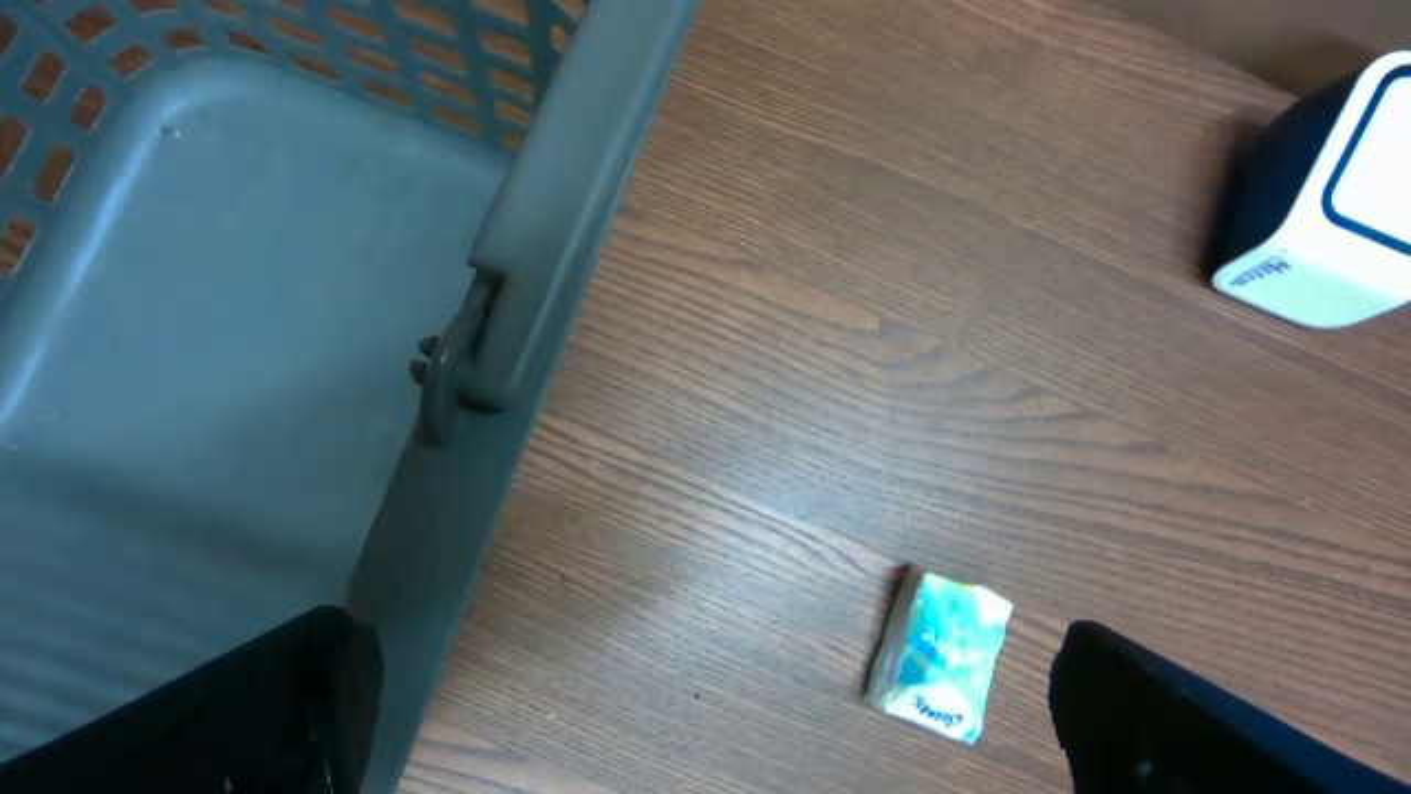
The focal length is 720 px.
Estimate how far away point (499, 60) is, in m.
0.30
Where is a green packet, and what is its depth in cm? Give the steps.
Pixel: (942, 638)
Edge pixels: (919, 724), (961, 584)
Apparent size = sqrt((961 - 919)**2 + (724 - 584)**2) = 146 px
Actual size ~ 7.1 cm
Distance = focal length * actual size / apparent size = 720 * 7.1 / 146 = 35.0 cm
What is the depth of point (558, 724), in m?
0.36
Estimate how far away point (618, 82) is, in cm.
17.8
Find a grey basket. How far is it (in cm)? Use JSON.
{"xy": [272, 153], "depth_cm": 37.8}
